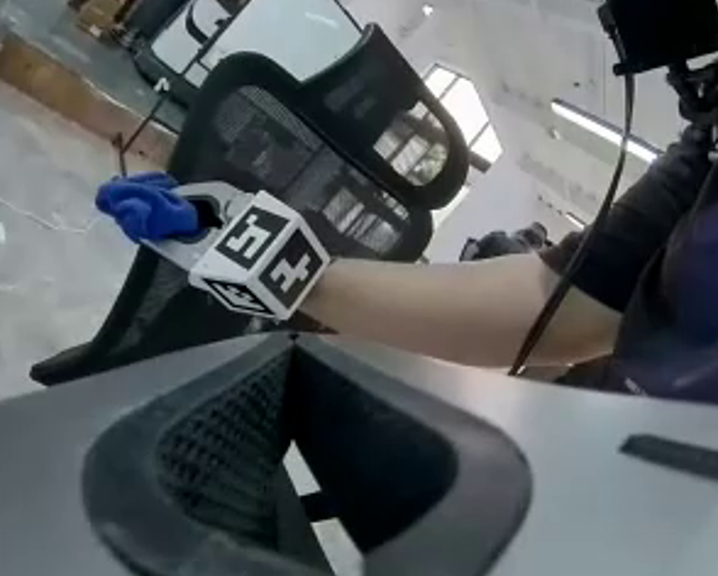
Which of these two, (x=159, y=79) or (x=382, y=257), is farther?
(x=159, y=79)

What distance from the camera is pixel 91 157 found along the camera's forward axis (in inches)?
65.29

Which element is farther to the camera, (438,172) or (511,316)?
(438,172)

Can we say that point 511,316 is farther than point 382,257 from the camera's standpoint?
No

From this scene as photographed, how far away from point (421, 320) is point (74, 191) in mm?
1773

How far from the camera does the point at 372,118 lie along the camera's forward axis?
51.0 cm

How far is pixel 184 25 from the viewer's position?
2346 millimetres

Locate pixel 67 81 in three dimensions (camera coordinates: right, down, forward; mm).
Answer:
(-1708, -1101, 1509)

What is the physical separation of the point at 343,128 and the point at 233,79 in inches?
7.03

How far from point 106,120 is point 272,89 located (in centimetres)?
217.2

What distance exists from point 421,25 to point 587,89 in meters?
1.64

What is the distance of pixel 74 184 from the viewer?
1425mm

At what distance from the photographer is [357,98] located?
1.525 feet

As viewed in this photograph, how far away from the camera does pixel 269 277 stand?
287 millimetres

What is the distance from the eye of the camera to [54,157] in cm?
138.6

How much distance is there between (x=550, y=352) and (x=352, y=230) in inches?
14.27

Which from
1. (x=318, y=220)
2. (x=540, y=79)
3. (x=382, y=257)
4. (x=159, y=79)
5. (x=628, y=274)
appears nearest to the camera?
(x=628, y=274)

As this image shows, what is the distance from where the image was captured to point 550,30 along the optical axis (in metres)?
2.44

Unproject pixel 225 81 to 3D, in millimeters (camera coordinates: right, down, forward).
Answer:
(-152, -233, 361)

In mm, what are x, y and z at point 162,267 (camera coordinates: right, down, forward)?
(-242, -15, 429)

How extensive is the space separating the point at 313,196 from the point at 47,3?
11.600 feet

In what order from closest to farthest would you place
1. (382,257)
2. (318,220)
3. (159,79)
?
(318,220) → (382,257) → (159,79)

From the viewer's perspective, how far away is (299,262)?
307mm
